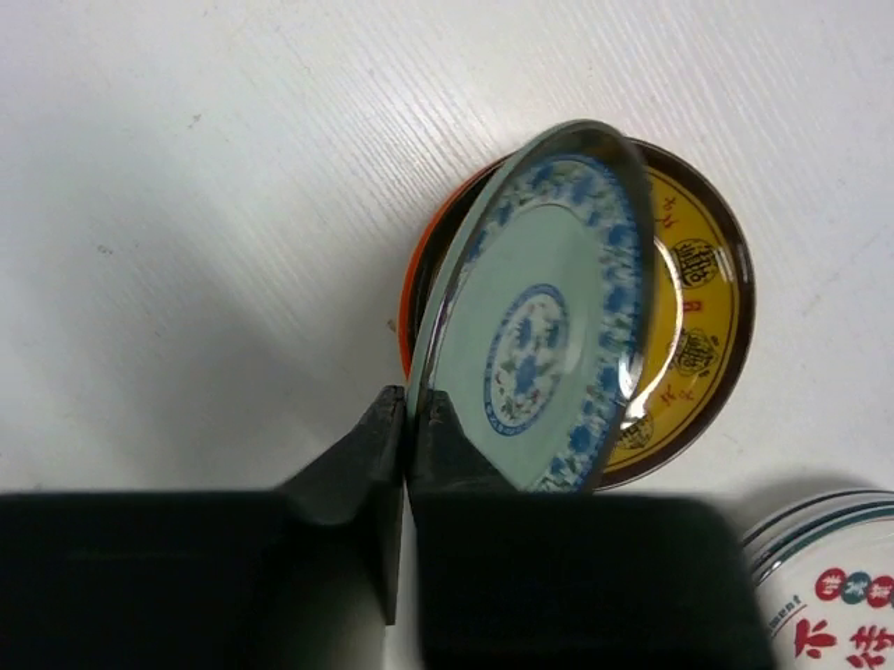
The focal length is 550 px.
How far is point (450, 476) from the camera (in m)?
0.086
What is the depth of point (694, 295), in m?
0.243
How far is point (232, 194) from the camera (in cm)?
22.2
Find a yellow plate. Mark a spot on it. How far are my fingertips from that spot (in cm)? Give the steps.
Where the fingertips would meet: pixel (416, 402), depth: about 14.9 cm
Yellow plate: pixel (703, 320), depth: about 24.4 cm
Forward = object depth - fingertip depth = 24.4 - 14.9 = 9.5 cm
Right of the fingertips: about 12.5 cm
Down from the fingertips: about -2.6 cm
Straight-line distance = sqrt(forward^2 + right^2 + down^2) = sqrt(9.5^2 + 12.5^2 + (-2.6)^2) = 15.9 cm
